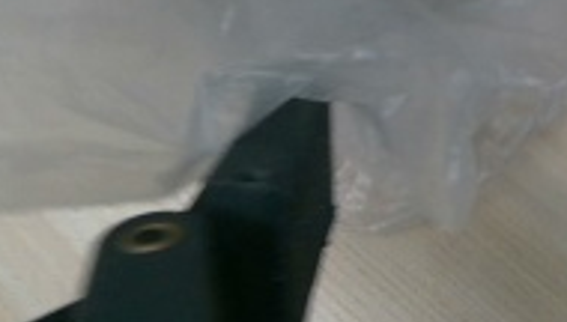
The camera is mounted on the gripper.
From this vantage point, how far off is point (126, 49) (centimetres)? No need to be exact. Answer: 20 cm.
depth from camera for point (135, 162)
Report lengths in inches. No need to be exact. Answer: 7 in.
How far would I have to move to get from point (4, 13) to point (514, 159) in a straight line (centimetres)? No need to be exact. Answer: 16 cm.
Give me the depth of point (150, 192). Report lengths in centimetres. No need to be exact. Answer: 19 cm.
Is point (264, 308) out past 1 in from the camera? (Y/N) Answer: Y.
